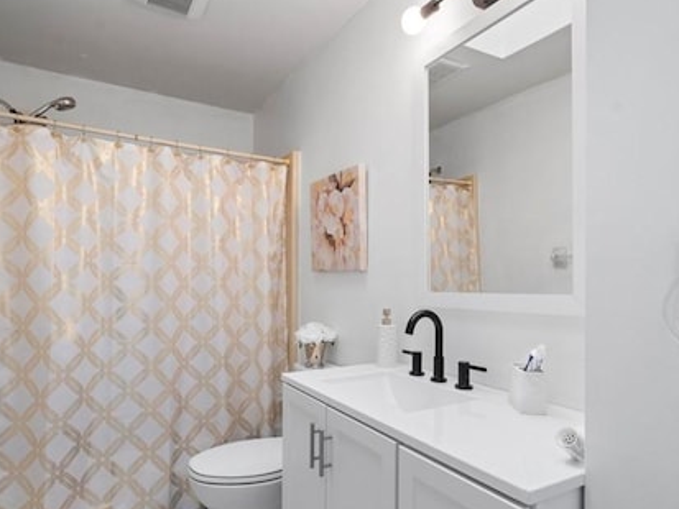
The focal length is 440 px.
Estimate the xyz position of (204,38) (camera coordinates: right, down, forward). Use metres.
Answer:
(-0.67, -1.06, 2.24)

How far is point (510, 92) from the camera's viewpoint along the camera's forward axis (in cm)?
139

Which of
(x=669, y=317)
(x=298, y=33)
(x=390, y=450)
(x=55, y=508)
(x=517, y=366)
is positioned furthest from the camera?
(x=298, y=33)

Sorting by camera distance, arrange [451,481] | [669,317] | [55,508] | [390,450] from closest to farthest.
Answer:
[669,317]
[451,481]
[390,450]
[55,508]

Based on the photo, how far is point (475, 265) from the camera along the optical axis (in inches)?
58.2

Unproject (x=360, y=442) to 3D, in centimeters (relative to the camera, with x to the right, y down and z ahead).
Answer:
(5, 47, 107)

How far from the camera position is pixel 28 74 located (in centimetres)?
247

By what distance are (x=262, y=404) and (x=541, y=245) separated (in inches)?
64.6

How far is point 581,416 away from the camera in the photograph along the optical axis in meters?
1.10

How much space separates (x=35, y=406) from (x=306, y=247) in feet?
4.75

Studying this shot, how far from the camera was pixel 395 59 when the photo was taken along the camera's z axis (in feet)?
5.91

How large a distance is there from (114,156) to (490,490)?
2.05 meters

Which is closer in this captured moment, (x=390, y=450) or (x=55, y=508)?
(x=390, y=450)

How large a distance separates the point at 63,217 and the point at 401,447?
5.81 feet

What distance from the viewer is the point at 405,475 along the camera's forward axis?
925mm

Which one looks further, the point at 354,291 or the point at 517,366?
the point at 354,291

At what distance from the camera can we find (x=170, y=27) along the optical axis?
2138 mm

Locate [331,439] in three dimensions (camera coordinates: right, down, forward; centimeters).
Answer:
(-2, 52, 119)

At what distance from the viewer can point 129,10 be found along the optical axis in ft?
6.58

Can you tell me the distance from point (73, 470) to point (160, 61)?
2106 mm

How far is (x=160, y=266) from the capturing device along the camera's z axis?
2.10 meters

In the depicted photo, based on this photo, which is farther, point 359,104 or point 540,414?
point 359,104

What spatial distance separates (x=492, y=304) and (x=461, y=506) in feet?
2.31
